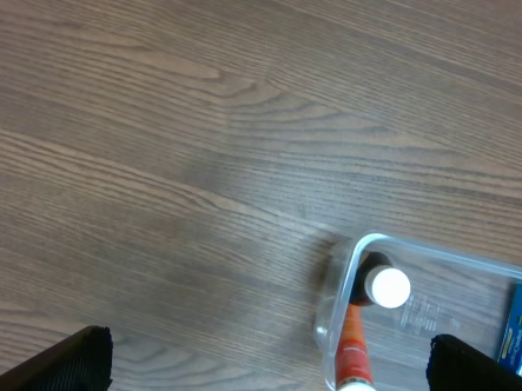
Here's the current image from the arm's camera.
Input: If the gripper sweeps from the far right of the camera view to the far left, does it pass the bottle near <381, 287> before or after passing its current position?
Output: before
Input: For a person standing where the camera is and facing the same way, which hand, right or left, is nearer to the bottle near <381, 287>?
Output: right
